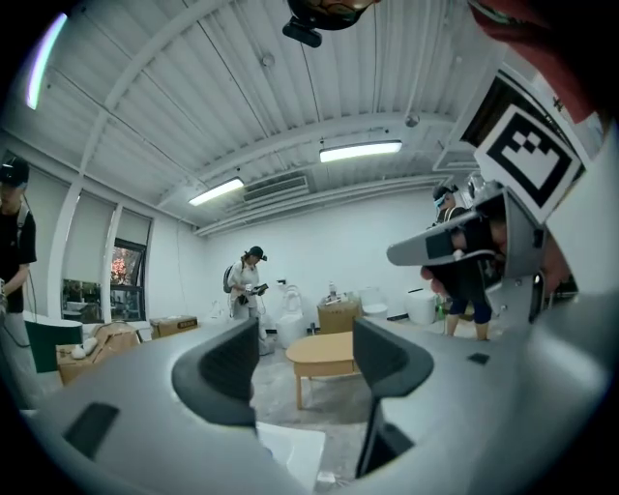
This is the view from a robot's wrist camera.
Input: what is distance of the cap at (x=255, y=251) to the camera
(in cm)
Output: 181.2 cm
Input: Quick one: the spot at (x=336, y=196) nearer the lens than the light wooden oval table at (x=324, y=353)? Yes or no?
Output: no
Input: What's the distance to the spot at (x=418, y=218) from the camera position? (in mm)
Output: 2578 mm
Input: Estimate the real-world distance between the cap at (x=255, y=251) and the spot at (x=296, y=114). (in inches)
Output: 70.4 in
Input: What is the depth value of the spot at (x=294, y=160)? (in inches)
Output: 83.8 in
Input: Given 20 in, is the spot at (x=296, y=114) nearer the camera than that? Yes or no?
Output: no
